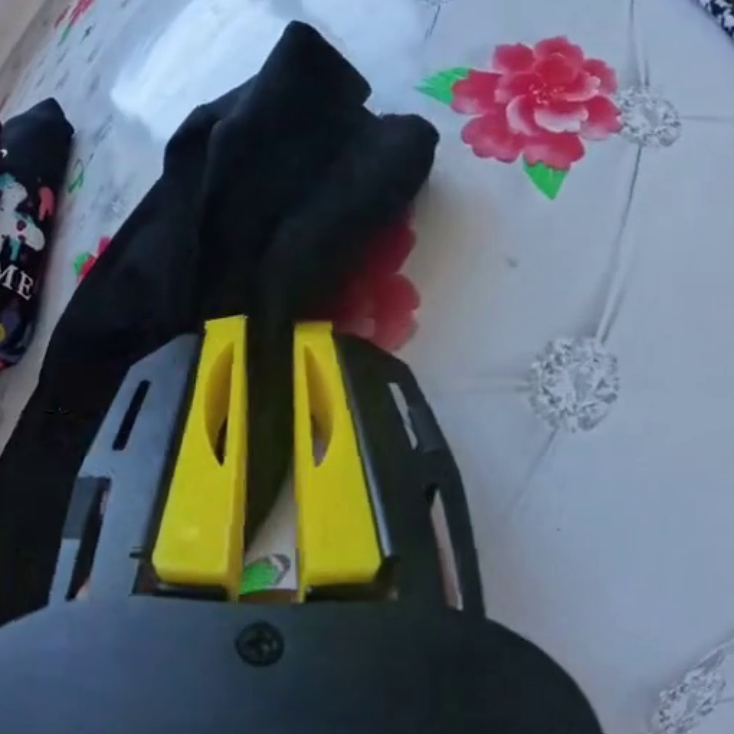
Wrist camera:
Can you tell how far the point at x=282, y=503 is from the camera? 0.169 metres
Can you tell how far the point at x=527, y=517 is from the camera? 0.134 metres
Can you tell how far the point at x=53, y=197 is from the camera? 0.297 metres
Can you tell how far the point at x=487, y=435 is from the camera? 0.143 metres
